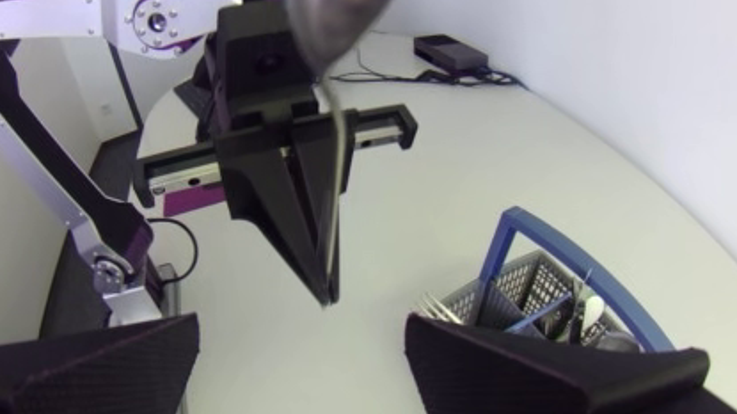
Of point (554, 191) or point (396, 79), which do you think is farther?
point (396, 79)

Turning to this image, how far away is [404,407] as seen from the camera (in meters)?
0.387

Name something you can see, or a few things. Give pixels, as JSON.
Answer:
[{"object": "basket", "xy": [537, 304]}]

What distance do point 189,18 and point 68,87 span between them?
265.0cm

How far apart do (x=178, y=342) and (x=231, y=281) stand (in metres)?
0.479

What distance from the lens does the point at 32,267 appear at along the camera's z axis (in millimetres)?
1299

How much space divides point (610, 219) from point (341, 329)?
47.8 centimetres

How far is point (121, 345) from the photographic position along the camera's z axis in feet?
0.188

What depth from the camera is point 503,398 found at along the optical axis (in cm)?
6.5

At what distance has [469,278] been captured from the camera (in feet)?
1.717

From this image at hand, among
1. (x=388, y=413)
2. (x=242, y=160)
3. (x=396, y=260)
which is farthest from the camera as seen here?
(x=396, y=260)

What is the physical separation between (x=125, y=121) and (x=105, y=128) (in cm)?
17.0

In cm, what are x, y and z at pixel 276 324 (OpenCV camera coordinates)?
(-11.2, 14.6, 47.8)

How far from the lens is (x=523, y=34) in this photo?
941 mm

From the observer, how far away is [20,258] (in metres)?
1.217

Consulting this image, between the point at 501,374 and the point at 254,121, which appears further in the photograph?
the point at 254,121

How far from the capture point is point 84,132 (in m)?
2.232

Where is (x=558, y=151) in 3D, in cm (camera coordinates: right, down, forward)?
(39.2, -11.3, 75.8)
